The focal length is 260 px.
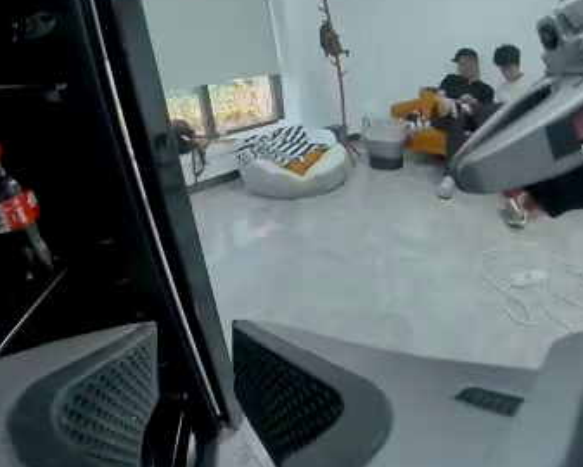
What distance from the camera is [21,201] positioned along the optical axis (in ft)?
0.537

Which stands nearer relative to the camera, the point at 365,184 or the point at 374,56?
the point at 365,184

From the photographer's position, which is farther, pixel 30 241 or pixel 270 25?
pixel 270 25

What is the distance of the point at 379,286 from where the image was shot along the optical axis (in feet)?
3.904

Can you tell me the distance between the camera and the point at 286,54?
241.3 centimetres

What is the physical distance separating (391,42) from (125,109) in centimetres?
335.0

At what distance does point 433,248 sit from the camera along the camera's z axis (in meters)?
1.397

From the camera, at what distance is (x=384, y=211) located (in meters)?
1.770

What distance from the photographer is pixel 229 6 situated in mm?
1873

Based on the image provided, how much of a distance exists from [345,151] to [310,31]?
1427mm

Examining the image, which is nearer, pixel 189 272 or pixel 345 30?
pixel 189 272

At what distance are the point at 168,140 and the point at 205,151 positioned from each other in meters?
2.048

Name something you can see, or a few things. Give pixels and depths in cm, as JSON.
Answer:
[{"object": "door", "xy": [172, 326], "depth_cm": 37.8}, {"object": "cola bottle", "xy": [12, 211], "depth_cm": 15.6}]

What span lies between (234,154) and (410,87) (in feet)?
7.040

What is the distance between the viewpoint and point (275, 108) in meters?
2.813

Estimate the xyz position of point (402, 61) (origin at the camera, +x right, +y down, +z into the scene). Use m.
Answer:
(1.358, -1.834, 2.620)

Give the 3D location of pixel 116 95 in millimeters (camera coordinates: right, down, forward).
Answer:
(-180, -148, 210)

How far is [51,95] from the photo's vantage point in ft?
0.564
